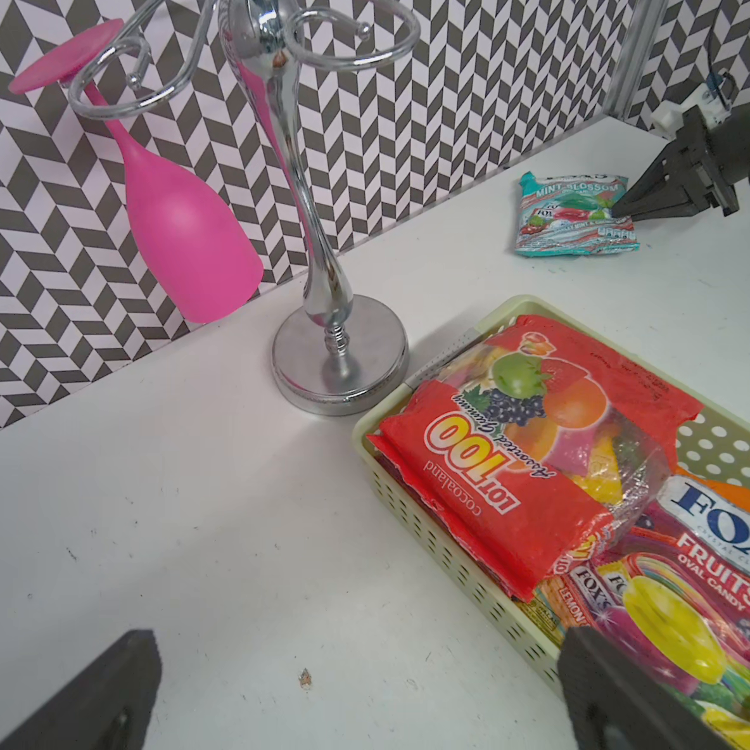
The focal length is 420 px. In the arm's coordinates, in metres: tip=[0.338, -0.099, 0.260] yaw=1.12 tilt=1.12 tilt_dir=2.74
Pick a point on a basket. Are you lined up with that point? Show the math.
Basket: at (726, 450)
Spot straight below the gripper: (381, 710)
Offset right in the image ≈ 0.258 m
Offset up in the image ≈ 0.138 m
Image right, in the arm's axes = (cos(yaw), sin(yaw)) = (cos(1.12), sin(1.12)) = (0.436, 0.900)
Image up, in the arm's axes = (-sin(yaw), cos(yaw)) = (-0.900, 0.436)
Move = offset right × image right + offset up × image up = 0.258 × (0.436, 0.900) + 0.138 × (-0.900, 0.436) = (-0.012, 0.292) m
Target = tip + move = (0.338, -0.099) + (-0.012, 0.292) = (0.326, 0.193) m
Distance to move = √((-0.012)² + 0.292²) = 0.292 m
Lined up (within 0.02 m)? 0.292 ≥ 0.02, so no
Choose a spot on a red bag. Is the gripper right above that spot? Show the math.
Red bag: at (527, 444)
Spot straight below the gripper: (381, 710)
Offset right in the image ≈ 0.104 m
Offset up in the image ≈ 0.121 m
Image right, in the arm's axes = (cos(yaw), sin(yaw)) = (cos(1.12), sin(1.12)) = (0.436, 0.900)
Image up, in the arm's axes = (-sin(yaw), cos(yaw)) = (-0.900, 0.436)
Move = offset right × image right + offset up × image up = 0.104 × (0.436, 0.900) + 0.121 × (-0.900, 0.436) = (-0.064, 0.146) m
Target = tip + move = (0.338, -0.099) + (-0.064, 0.146) = (0.274, 0.047) m
Distance to move = √((-0.064)² + 0.146²) = 0.159 m
Lined up (within 0.02 m)? 0.159 ≥ 0.02, so no
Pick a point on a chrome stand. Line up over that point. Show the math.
Chrome stand: at (337, 347)
Spot straight below the gripper: (381, 710)
Offset right in the image ≈ -0.022 m
Offset up in the image ≈ 0.286 m
Image right, in the arm's axes = (cos(yaw), sin(yaw)) = (cos(1.12), sin(1.12)) = (0.436, 0.900)
Image up, in the arm's axes = (-sin(yaw), cos(yaw)) = (-0.900, 0.436)
Move = offset right × image right + offset up × image up = -0.022 × (0.436, 0.900) + 0.286 × (-0.900, 0.436) = (-0.267, 0.105) m
Target = tip + move = (0.338, -0.099) + (-0.267, 0.105) = (0.071, 0.006) m
Distance to move = √((-0.267)² + 0.105²) = 0.287 m
Lined up before moving (within 0.02 m)? 0.287 ≥ 0.02, so no
